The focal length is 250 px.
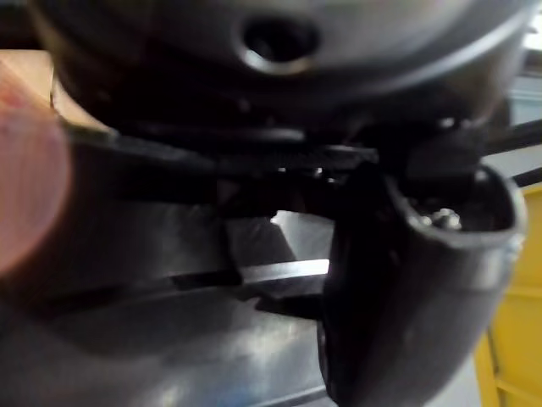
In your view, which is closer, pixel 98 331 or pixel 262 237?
pixel 98 331

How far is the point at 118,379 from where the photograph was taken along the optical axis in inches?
3.69

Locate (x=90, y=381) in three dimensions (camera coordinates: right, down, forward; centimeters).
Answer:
(-6.9, 5.7, 9.1)

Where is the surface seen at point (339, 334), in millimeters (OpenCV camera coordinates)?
(15, 31, 70)

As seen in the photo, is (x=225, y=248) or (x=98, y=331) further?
(x=225, y=248)

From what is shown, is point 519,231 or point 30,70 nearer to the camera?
point 519,231

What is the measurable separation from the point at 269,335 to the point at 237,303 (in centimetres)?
2.3

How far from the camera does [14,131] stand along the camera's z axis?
7.9 centimetres

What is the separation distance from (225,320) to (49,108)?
0.109 meters

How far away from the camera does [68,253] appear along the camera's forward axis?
0.117m

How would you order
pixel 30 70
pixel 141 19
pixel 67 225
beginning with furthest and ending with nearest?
pixel 67 225
pixel 30 70
pixel 141 19

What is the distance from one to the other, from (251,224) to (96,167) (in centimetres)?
6.7

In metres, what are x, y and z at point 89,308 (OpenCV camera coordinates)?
(-0.074, 0.033, 0.098)

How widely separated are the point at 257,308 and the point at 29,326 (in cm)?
9.6

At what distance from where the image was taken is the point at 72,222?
117mm

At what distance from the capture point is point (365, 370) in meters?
0.064

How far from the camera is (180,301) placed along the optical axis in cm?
12.7

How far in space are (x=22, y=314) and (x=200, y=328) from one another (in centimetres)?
7.5

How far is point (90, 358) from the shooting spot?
0.300 feet

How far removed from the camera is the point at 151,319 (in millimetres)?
99

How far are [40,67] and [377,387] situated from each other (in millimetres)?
129

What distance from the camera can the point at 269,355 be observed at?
132mm

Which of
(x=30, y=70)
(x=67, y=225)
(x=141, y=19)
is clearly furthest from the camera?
(x=67, y=225)
